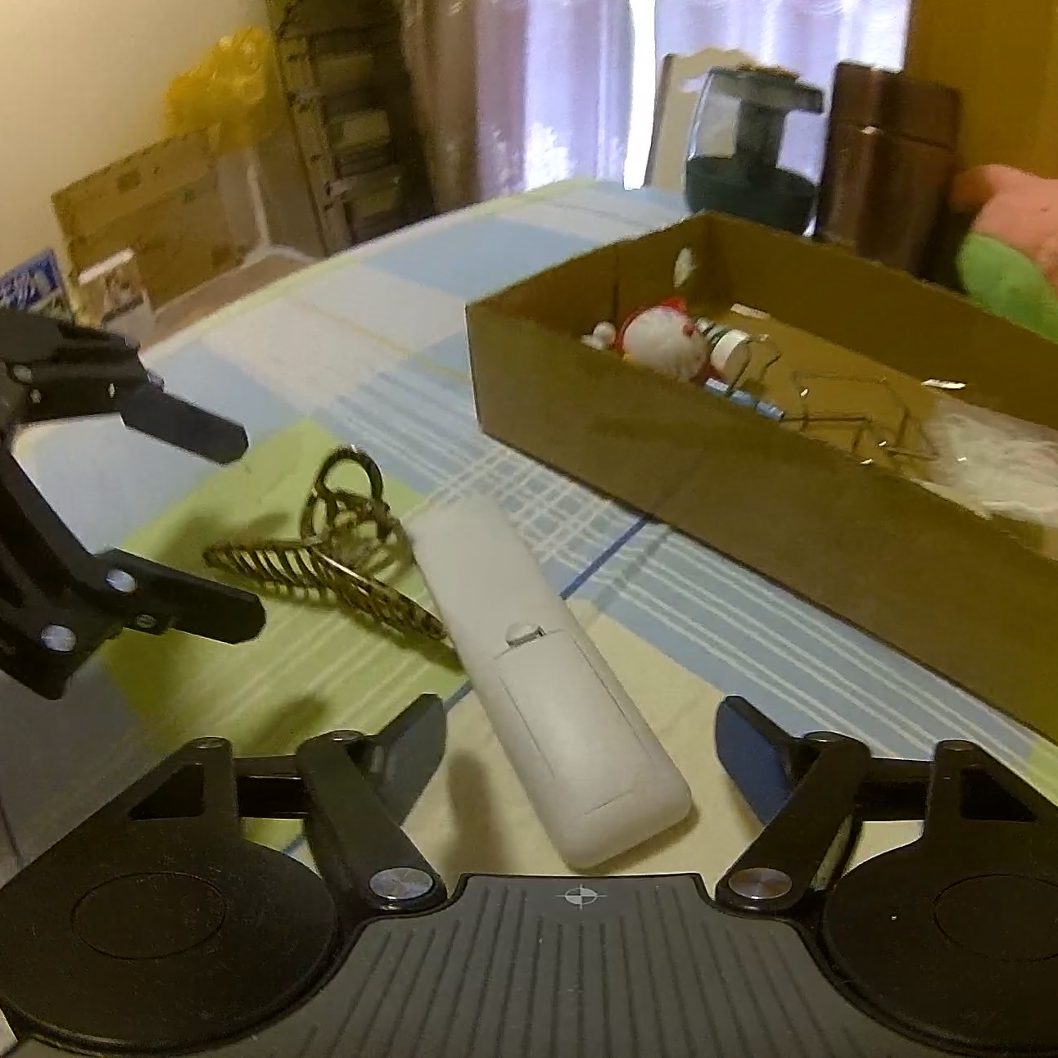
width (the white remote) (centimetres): 3.7
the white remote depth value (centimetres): 16.7
